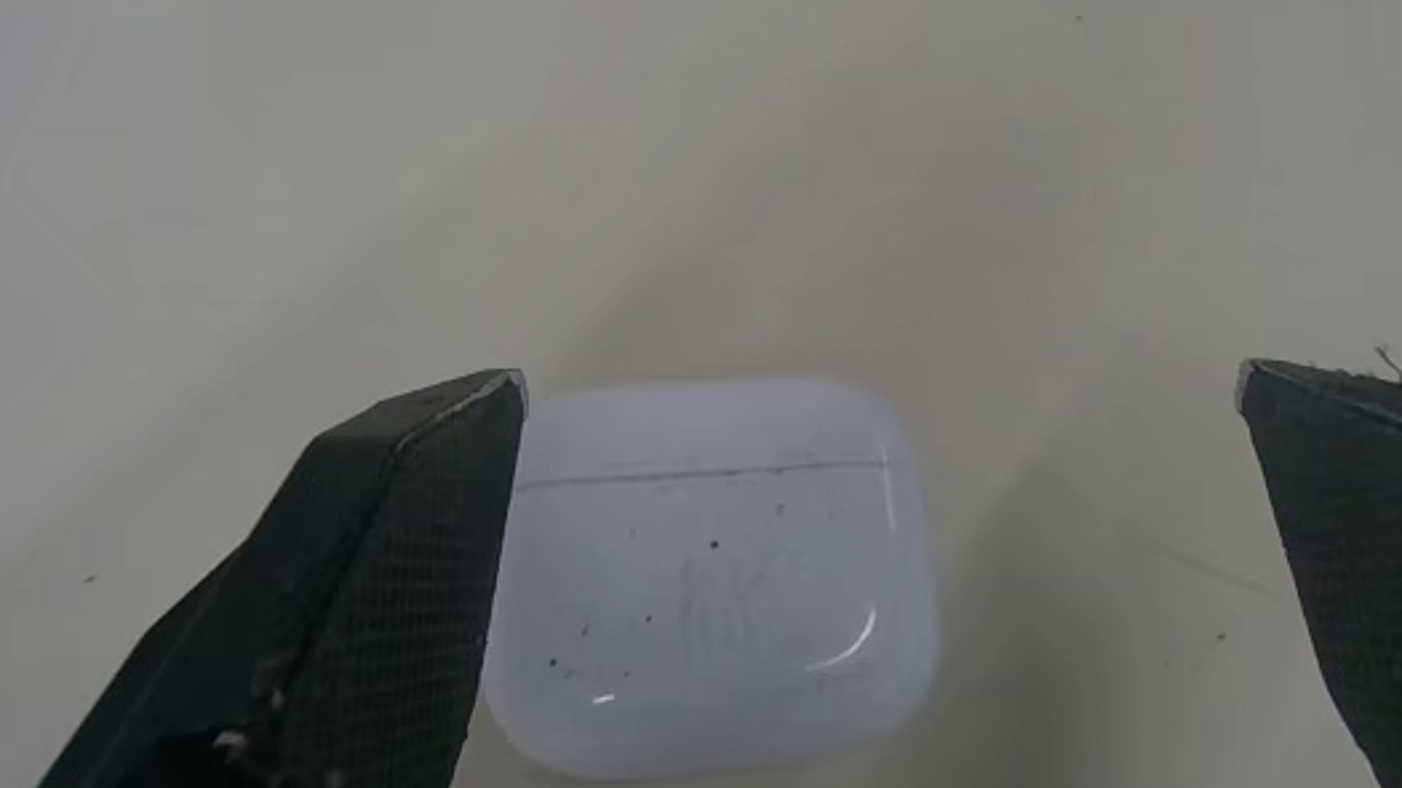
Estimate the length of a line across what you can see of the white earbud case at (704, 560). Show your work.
Physical size ~ 4.6 cm
Edge pixels: (693, 387), (718, 771)
Apparent size = sqrt((718 - 693)**2 + (771 - 387)**2) = 385 px
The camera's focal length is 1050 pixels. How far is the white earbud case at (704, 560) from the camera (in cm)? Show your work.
Depth = focal length * physical size / apparent size = 1050 * 4.6 / 385 = 12.5 cm
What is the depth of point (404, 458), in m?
0.07
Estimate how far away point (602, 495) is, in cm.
12.4
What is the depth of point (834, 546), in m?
0.13
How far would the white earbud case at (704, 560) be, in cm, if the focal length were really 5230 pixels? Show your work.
Depth = focal length * physical size / apparent size = 5230 * 4.6 / 385 = 62.5 cm
